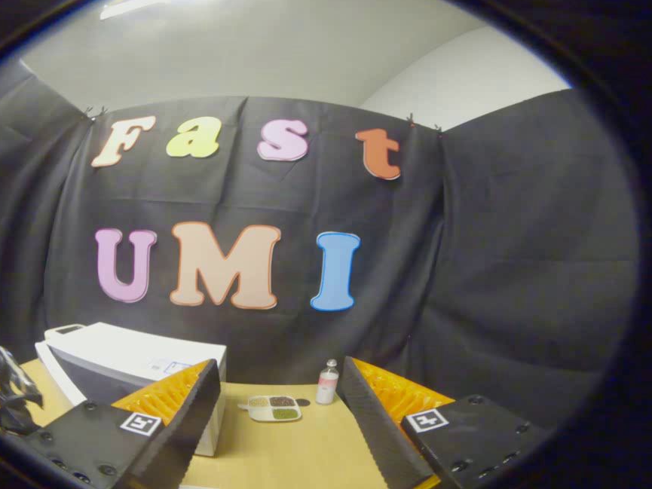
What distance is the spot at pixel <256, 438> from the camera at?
39.4 cm.

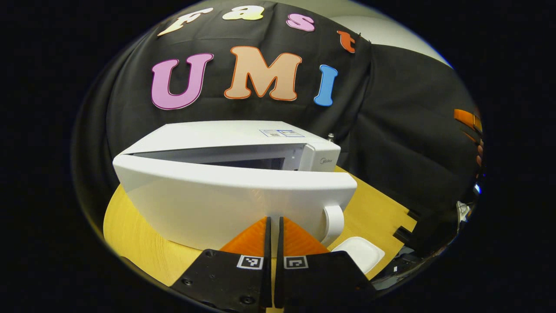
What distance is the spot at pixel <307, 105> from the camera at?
68.0 cm.

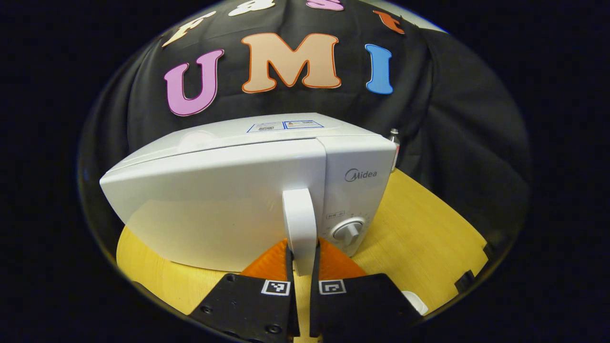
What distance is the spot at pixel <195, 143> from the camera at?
12.6 cm.

